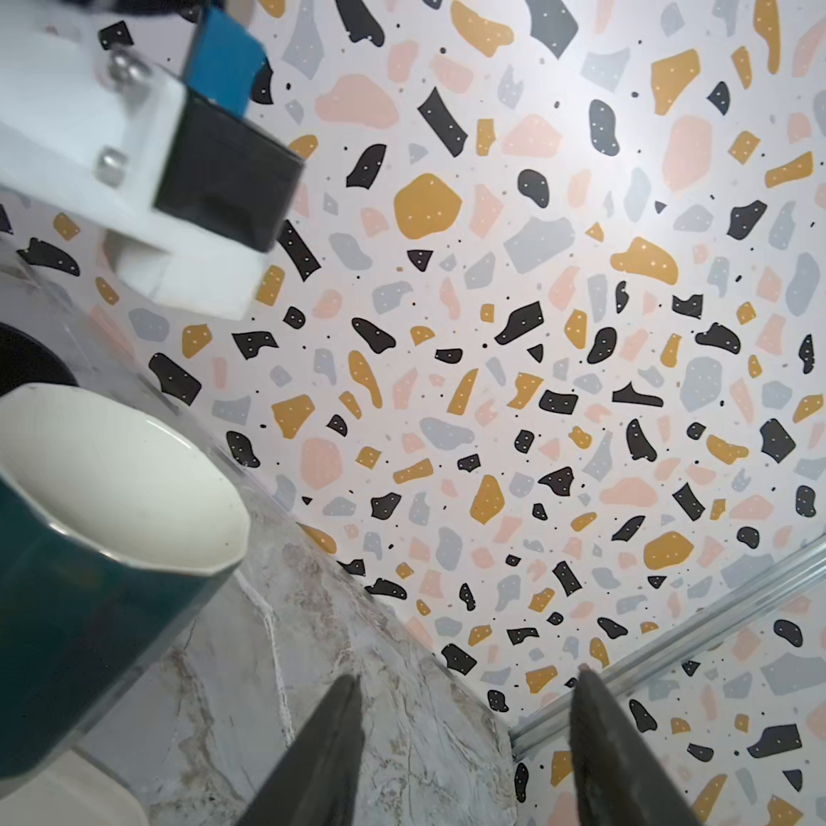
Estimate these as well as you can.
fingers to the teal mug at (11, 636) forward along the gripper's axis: 2.6 cm
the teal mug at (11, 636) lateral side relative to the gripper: left
